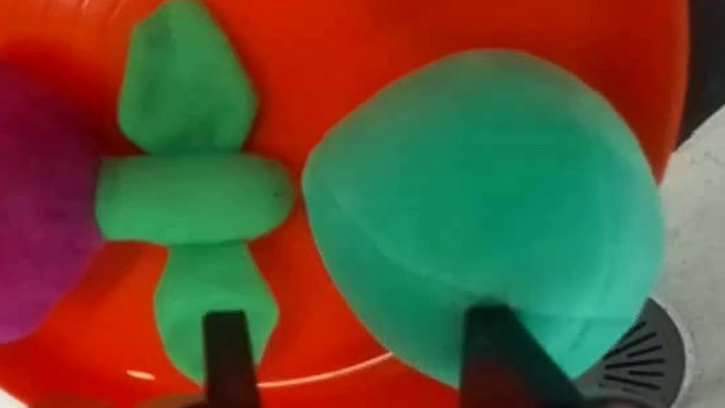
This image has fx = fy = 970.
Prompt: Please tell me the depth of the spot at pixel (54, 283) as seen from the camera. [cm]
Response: around 20.0 cm

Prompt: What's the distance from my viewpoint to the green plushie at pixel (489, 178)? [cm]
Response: around 16.9 cm

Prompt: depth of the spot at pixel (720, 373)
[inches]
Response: around 45.9 in

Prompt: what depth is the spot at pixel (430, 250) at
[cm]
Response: around 17.0 cm

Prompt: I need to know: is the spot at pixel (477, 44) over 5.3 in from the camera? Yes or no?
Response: yes

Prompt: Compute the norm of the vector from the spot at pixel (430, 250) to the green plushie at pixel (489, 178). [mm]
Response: around 16 mm

